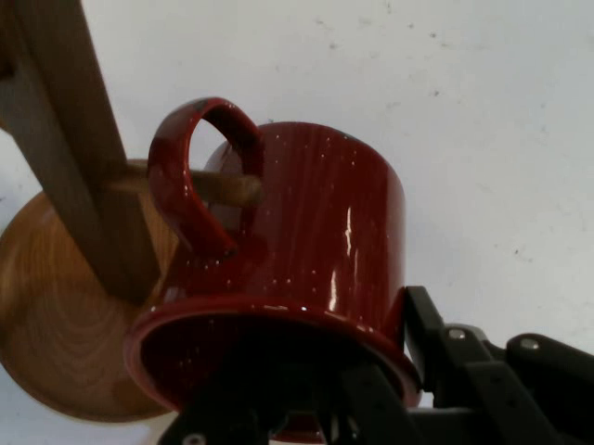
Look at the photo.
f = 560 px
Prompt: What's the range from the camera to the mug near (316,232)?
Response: Approximately 14.8 cm.

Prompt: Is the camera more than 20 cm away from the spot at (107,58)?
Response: Yes.

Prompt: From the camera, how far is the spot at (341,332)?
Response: Approximately 13.2 cm.

